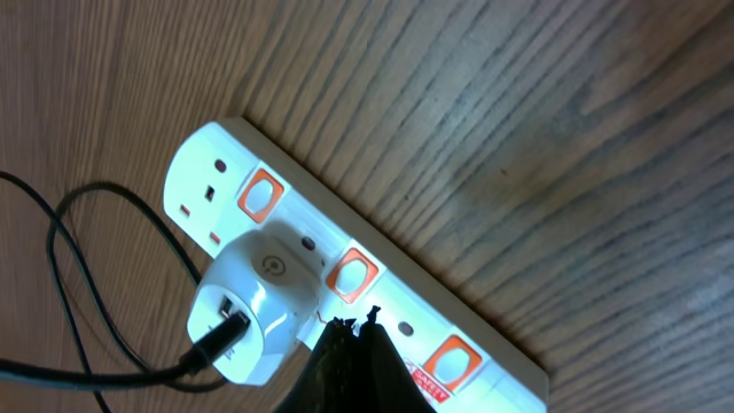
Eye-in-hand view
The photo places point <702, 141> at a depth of 4.4 inches.
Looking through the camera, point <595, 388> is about 6.1 inches away.
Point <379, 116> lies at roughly 6.1 inches from the camera.
